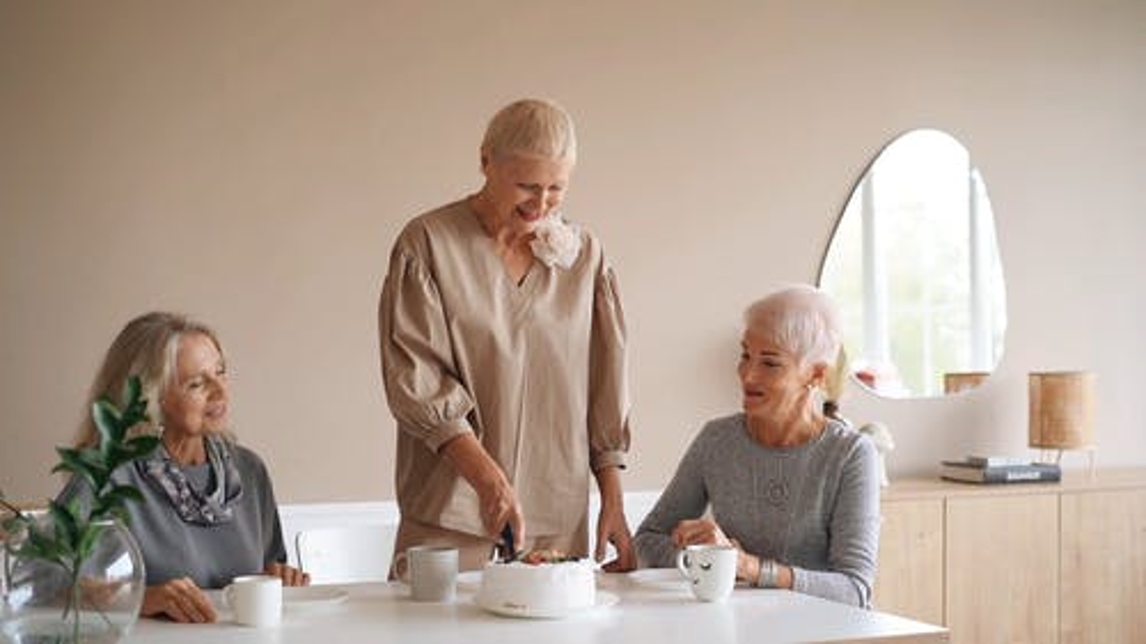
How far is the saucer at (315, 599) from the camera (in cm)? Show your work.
Opposite edges: (283, 600), (347, 598)
Real size: about 9.2 cm
Apparent size = sqrt((347 - 283)^2 + (600 - 598)^2) = 64 px
Focal length: about 1510 px
Depth = focal length * real size / apparent size = 1510 * 9.2 / 64 = 217.1 cm
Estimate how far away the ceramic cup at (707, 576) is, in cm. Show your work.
Opposite edges: (677, 566), (737, 566)
Real size: about 8.6 cm
Apparent size = 737 - 677 = 60 px
Depth = focal length * real size / apparent size = 1510 * 8.6 / 60 = 216.4 cm
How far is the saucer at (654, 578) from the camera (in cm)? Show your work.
Opposite edges: (628, 579), (687, 579)
Real size: about 9.2 cm
Apparent size = 687 - 628 = 59 px
Depth = focal length * real size / apparent size = 1510 * 9.2 / 59 = 235.5 cm
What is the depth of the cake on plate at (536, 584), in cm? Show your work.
Opposite edges: (478, 591), (596, 587)
Real size: about 16.1 cm
Apparent size = sqrt((596 - 478)^2 + (591 - 587)^2) = 118 px
Depth = focal length * real size / apparent size = 1510 * 16.1 / 118 = 206.0 cm
